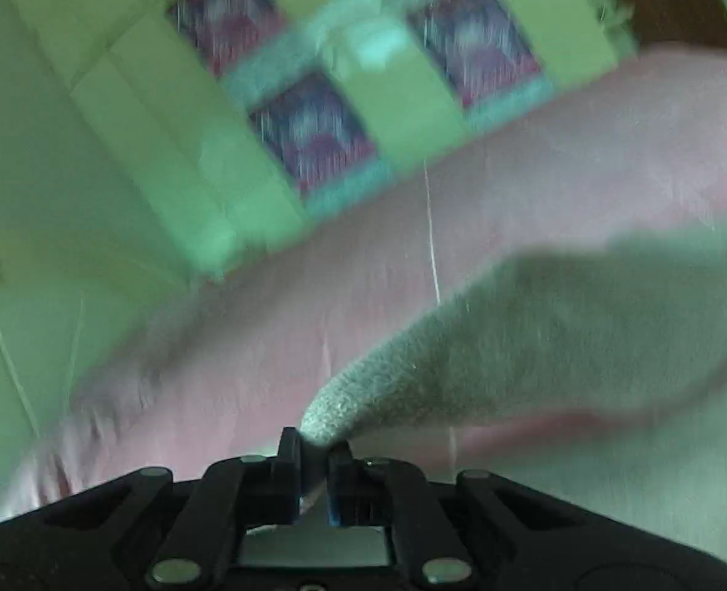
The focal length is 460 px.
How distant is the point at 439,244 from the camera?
63.2 centimetres

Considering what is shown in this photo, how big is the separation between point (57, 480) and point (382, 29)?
1772 millimetres

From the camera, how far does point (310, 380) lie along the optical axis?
514mm

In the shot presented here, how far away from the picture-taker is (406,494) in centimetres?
8.2

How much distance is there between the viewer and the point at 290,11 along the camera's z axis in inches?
61.08

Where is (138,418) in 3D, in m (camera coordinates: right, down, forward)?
(-0.409, 0.221, 0.746)

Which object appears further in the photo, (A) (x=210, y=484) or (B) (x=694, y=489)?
(B) (x=694, y=489)

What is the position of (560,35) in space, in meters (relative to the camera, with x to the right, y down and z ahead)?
(0.809, -1.050, 1.513)

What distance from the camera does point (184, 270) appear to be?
191.4 centimetres

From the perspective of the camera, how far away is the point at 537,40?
60.44 inches

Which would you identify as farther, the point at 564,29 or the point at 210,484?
the point at 564,29

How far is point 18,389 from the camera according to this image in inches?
37.05

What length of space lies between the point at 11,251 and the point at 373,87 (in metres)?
1.418

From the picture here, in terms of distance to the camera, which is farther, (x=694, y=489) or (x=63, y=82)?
(x=63, y=82)

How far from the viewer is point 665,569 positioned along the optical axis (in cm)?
4.8

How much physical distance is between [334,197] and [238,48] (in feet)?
2.460

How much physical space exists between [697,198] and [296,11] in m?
1.669

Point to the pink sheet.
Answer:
[448,210]
